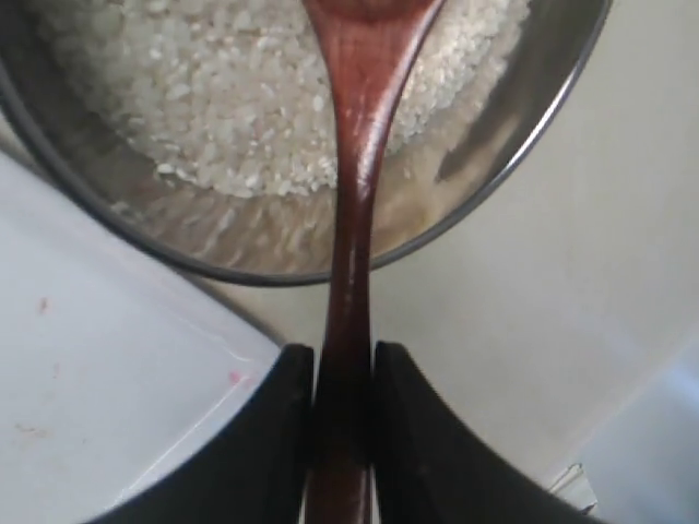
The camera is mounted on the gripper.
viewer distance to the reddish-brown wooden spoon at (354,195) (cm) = 9.9
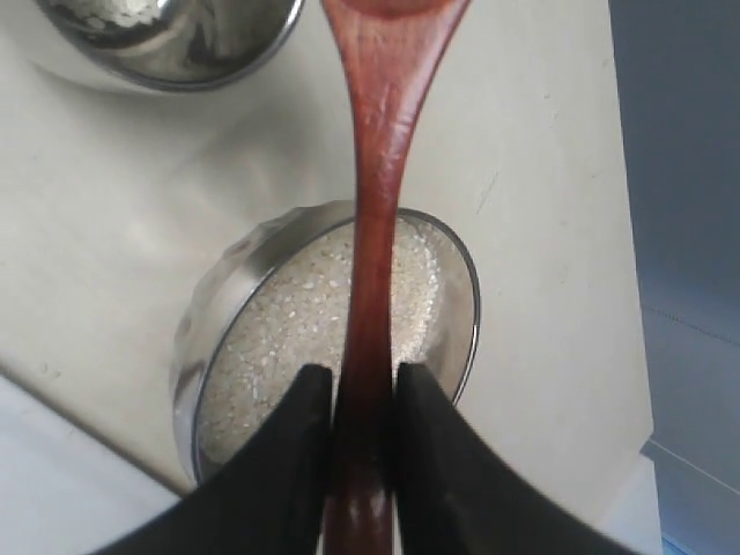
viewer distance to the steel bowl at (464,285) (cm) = 25.6
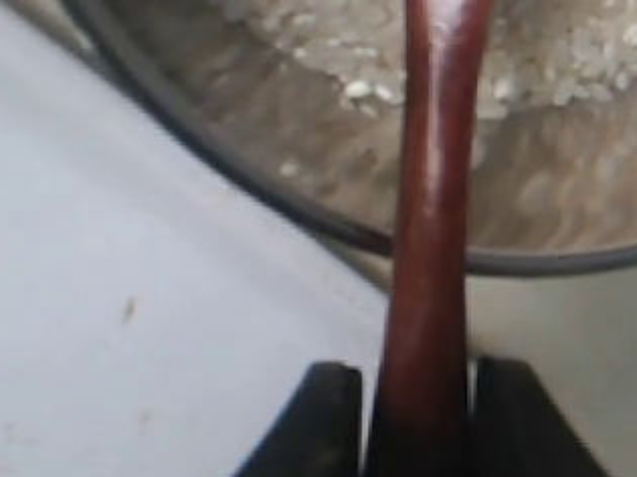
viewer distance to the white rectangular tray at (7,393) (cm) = 19.0
